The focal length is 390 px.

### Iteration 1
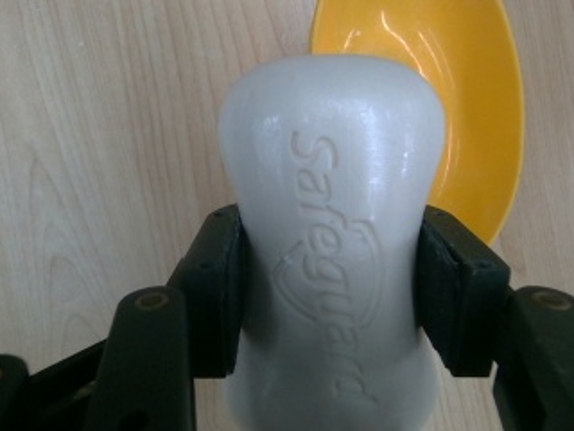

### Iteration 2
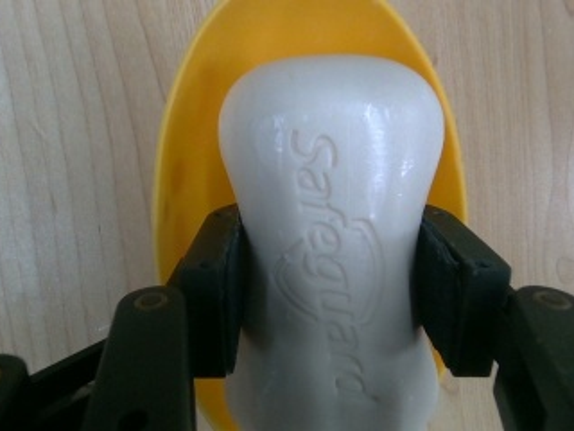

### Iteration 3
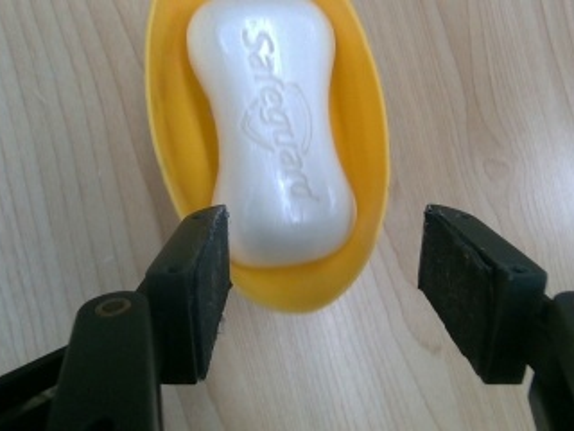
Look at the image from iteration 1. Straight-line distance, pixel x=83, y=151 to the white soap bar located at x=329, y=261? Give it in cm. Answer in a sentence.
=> I'd say 16.1 cm.
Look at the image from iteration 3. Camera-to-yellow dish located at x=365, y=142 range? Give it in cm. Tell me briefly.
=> About 13.7 cm.
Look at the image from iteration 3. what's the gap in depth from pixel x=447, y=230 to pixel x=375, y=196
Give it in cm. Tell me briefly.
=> Just about 4.7 cm.
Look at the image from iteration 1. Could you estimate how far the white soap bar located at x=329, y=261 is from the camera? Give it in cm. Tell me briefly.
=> Looks like 6.9 cm.
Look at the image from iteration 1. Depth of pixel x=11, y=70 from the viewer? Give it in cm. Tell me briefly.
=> Around 18.3 cm.
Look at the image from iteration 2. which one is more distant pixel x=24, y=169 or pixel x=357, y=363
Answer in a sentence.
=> I'd go with pixel x=24, y=169.
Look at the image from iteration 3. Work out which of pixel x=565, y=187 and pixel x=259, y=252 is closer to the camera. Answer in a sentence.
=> It looks like pixel x=259, y=252 is nearer.
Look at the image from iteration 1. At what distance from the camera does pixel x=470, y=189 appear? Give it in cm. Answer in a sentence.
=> The depth is 15.1 cm.
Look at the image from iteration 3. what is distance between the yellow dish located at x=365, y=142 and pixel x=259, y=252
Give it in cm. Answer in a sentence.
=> My estimate is 5.3 cm.
